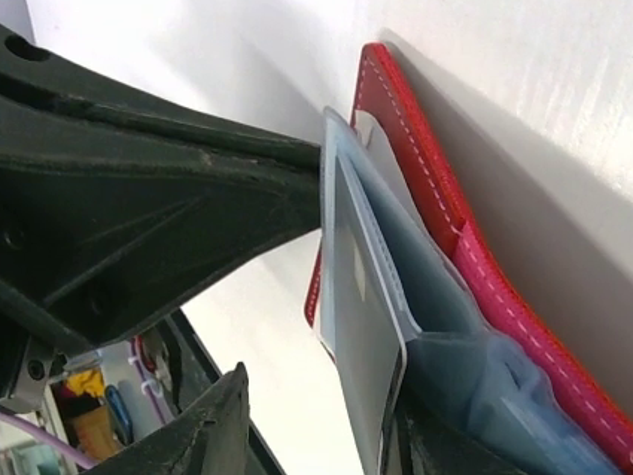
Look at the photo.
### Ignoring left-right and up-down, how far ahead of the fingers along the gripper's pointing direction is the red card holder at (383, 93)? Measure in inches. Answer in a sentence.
The along-axis distance from the fingertips to the red card holder at (383, 93) works out to 1.4 in.

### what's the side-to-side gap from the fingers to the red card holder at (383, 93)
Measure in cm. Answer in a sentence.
Compared with the fingertips, the red card holder at (383, 93) sits off to the side by 1.7 cm to the right.

